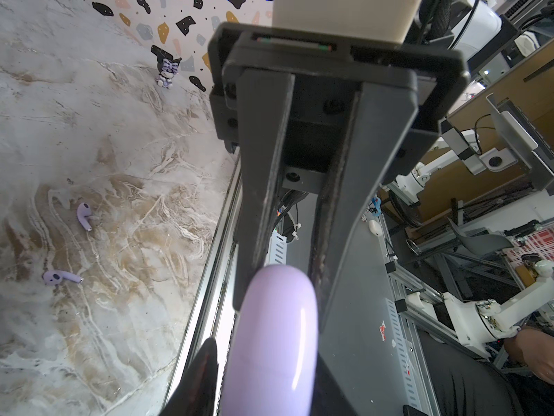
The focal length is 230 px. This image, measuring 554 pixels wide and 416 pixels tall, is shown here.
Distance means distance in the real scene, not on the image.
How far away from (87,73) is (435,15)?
0.488m

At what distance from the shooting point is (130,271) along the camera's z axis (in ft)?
0.899

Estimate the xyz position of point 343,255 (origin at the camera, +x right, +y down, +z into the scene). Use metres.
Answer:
(0.021, 0.015, 0.077)

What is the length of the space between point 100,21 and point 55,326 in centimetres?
55.9

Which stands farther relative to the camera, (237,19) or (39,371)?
(237,19)

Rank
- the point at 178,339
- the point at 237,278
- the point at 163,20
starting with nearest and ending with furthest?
the point at 237,278, the point at 178,339, the point at 163,20

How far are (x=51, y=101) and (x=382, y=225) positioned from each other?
0.919 metres

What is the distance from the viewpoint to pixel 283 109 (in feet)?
0.280

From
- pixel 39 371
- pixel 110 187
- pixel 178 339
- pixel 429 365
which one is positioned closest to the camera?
pixel 39 371

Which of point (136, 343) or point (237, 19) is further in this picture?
point (237, 19)

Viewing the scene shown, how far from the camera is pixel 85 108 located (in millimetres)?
347

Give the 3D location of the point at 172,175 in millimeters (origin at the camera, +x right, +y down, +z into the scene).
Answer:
(-181, -50, 390)

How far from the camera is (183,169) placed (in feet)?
1.350

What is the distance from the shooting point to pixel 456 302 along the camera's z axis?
0.784m

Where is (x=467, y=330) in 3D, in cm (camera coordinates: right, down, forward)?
(56.2, 34.1, 73.3)

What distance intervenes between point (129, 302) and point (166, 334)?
5.5cm

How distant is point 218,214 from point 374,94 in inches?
14.18

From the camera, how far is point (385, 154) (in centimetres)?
8.2

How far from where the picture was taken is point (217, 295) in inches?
13.20

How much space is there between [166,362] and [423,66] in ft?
1.056

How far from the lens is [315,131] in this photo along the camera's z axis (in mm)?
115

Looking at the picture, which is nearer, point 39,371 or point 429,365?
point 39,371

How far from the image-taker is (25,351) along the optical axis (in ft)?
0.606
